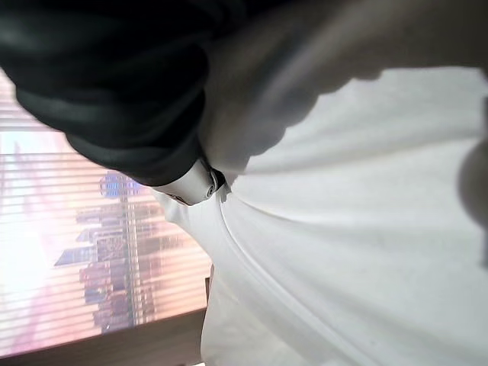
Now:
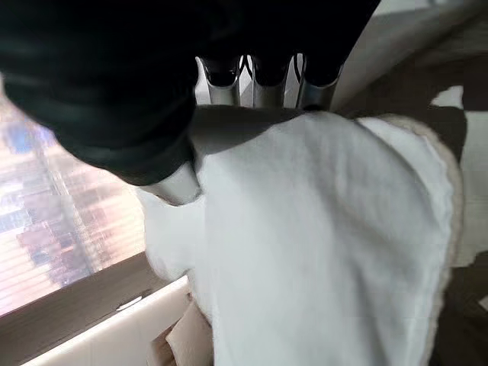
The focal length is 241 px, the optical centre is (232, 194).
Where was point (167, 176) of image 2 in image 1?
on the gripper
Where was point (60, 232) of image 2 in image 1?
[117, 275]
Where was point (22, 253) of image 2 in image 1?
[79, 288]
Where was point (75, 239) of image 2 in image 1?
[127, 284]
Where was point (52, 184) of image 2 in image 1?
[125, 227]
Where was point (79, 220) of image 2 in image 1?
[136, 266]
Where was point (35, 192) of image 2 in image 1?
[109, 232]
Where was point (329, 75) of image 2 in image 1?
out of view
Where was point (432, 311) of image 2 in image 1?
out of view
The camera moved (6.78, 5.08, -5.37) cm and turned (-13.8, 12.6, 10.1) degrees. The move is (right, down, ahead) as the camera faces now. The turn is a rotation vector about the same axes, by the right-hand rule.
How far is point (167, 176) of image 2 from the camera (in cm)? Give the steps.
Same point in image 1: it moves with the camera, so can't triangulate
Depth ≈ 8.3 cm
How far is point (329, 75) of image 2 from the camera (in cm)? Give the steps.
Same point in image 1: out of view, so can't triangulate
Depth ≈ 10.5 cm
